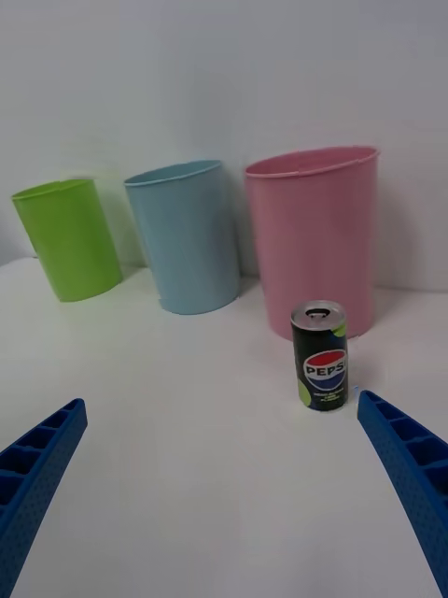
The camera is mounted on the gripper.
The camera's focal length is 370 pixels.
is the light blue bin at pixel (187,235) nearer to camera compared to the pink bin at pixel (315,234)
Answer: no
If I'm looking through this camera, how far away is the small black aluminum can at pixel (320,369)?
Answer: 13.8 inches
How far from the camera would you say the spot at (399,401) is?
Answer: 14.6 inches
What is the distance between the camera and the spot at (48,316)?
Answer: 28.2 inches
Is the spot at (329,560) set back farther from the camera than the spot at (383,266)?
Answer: no
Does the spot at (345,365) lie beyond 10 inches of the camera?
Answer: yes
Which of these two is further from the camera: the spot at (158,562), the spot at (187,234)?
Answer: the spot at (187,234)
